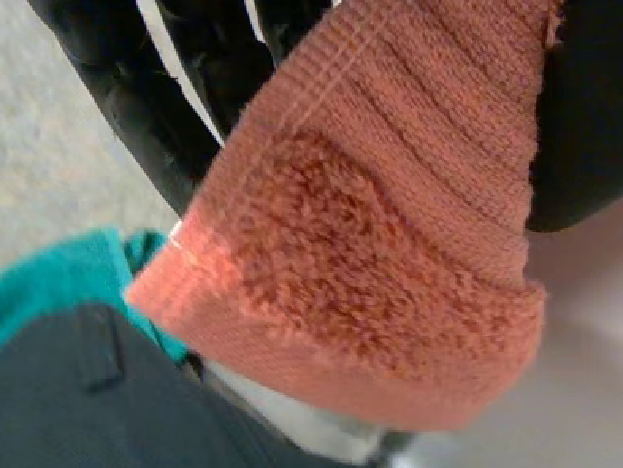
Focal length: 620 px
Q: Distance of the spot at pixel (8,270) relative to the spot at pixel (520,451)?
[A] 27 centimeters
[B] 16 centimeters
A: [A] 27 centimeters
Q: Estimate how far from the lens the spot at pixel (64,314) is.
[A] 27 centimeters
[B] 18 centimeters
A: [A] 27 centimeters
Q: In terms of distance from the camera, does the spot at pixel (8,270) exceed the spot at pixel (609,254)?
[A] No
[B] Yes
A: [B] Yes
Q: Work out how far the spot at pixel (588,260) is from the spot at pixel (382,446).
[A] 5 centimeters
[B] 15 centimeters
[C] 10 centimeters
[D] 7 centimeters
A: [C] 10 centimeters
Q: What's the distance between the spot at pixel (609,254) and the spot at pixel (563,435)?
[A] 3 centimeters
[B] 2 centimeters
[C] 7 centimeters
A: [C] 7 centimeters
